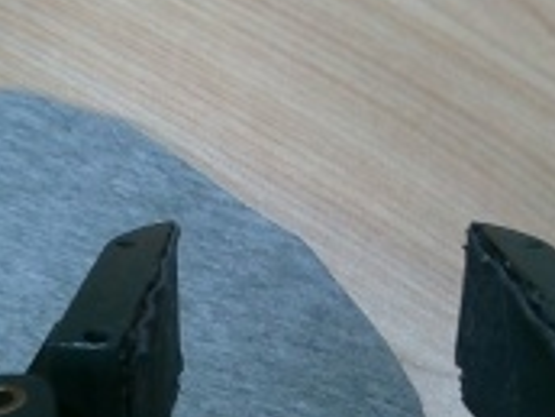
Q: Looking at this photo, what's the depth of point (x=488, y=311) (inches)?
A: Point (x=488, y=311) appears at a camera distance of 3.6in.
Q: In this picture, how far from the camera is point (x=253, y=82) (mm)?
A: The camera sees point (x=253, y=82) at a depth of 170mm.
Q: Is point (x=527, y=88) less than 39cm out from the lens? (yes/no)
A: yes
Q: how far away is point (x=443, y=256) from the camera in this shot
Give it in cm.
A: Measured from the camera, point (x=443, y=256) is 15.4cm away.
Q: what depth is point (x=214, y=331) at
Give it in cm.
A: Along the camera's viewing axis, point (x=214, y=331) is 14.3cm out.
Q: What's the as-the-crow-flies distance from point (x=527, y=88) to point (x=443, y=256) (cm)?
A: The Euclidean distance from point (x=527, y=88) to point (x=443, y=256) measures 4.9cm.
